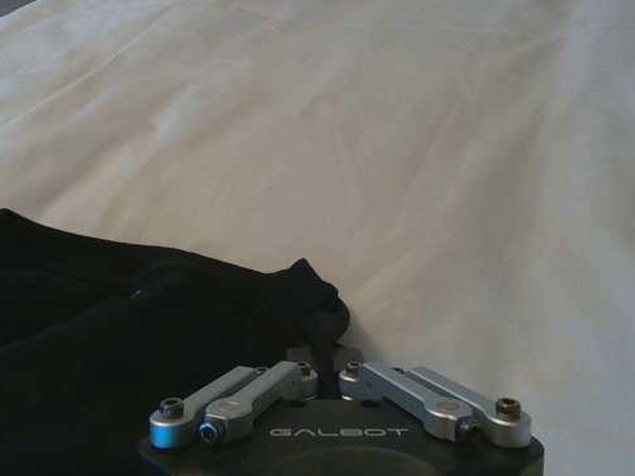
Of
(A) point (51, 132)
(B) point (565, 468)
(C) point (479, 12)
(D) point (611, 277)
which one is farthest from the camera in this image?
(C) point (479, 12)

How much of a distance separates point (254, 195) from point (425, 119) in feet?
0.446

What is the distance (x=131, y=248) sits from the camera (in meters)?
0.282

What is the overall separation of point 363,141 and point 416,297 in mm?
134

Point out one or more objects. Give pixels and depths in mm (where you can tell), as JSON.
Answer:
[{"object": "cloth", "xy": [309, 290], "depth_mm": 249}, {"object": "shirt", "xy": [33, 327]}]

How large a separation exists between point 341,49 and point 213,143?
0.163 meters

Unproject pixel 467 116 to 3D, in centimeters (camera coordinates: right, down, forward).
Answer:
(10.5, -8.6, 35.8)

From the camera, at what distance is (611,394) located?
215mm

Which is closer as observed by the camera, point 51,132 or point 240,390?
point 240,390

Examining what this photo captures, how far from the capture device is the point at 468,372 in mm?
227

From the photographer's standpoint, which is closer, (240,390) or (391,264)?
(240,390)

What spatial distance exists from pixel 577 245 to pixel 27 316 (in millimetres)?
279

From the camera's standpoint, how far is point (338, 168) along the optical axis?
32.9 cm

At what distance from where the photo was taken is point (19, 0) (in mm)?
2566

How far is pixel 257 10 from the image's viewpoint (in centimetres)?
52.2

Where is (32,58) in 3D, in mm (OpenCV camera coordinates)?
(-285, -180, 489)

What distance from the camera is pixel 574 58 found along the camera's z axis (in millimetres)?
396

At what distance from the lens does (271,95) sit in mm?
402
